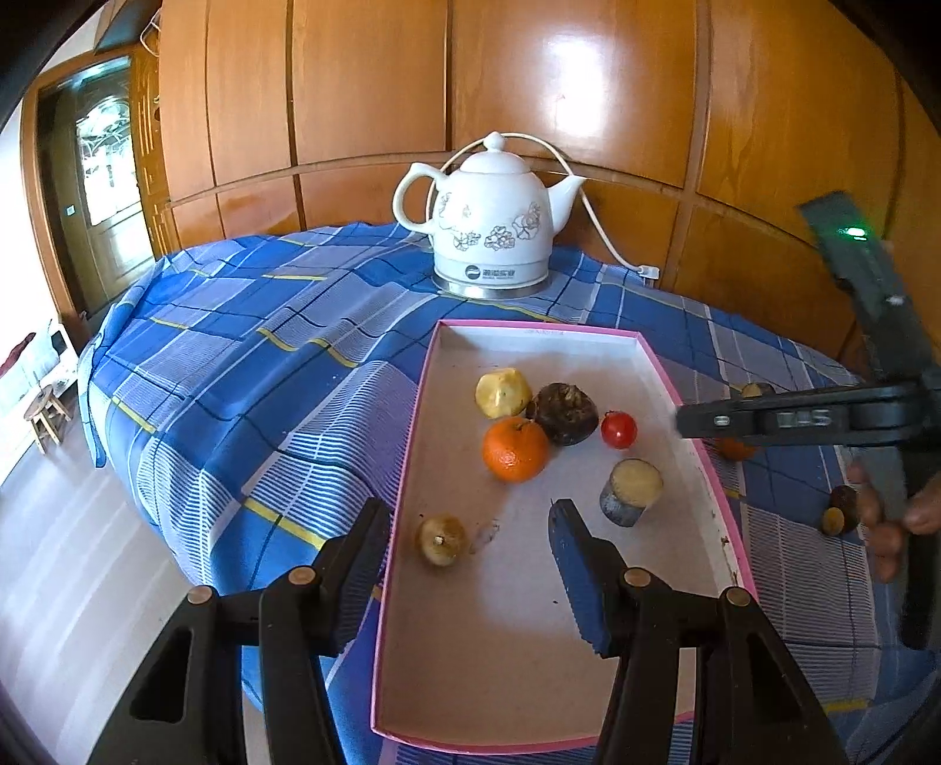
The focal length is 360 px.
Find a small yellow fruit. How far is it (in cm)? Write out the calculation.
Position in the image: (439, 538)
Edges: (423, 520), (459, 556)
Apparent size = √((459 − 423)² + (556 − 520)²) = 51 px
Actual size ≈ 2.5 cm
Depth = focal length × actual size ÷ apparent size = 360 × 2.5 ÷ 51 = 17.6 cm
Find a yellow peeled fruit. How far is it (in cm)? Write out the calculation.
Position in the image: (501, 394)
Edges: (476, 402), (528, 384)
Apparent size = √((528 − 476)² + (402 − 384)²) = 55 px
Actual size ≈ 3.9 cm
Depth = focal length × actual size ÷ apparent size = 360 × 3.9 ÷ 55 = 25.5 cm
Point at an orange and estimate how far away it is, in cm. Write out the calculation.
Position in the image: (514, 450)
Edges: (481, 449), (549, 449)
Apparent size = 549 − 481 = 68 px
Actual size ≈ 3.9 cm
Depth = focal length × actual size ÷ apparent size = 360 × 3.9 ÷ 68 = 20.6 cm
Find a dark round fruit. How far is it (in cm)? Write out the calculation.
Position in the image: (560, 407)
Edges: (540, 390), (587, 437)
Apparent size = √((587 − 540)² + (437 − 390)²) = 66 px
Actual size ≈ 4.6 cm
Depth = focal length × actual size ÷ apparent size = 360 × 4.6 ÷ 66 = 25.1 cm
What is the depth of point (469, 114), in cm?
43.9
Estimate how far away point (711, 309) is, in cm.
44.4
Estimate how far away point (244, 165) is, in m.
0.630
